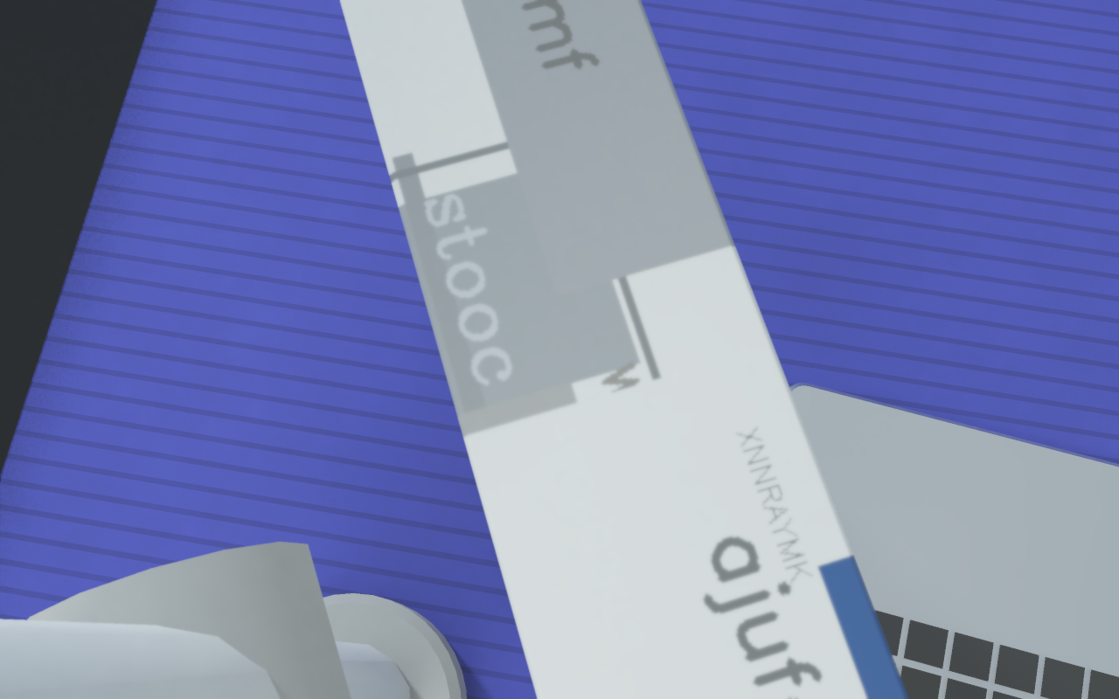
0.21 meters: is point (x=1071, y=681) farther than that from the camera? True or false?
True
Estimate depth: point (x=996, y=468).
Approx. 0.448 meters
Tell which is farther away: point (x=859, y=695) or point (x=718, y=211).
Point (x=718, y=211)
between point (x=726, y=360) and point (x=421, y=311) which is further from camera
Point (x=421, y=311)
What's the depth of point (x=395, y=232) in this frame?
Approx. 0.493 meters
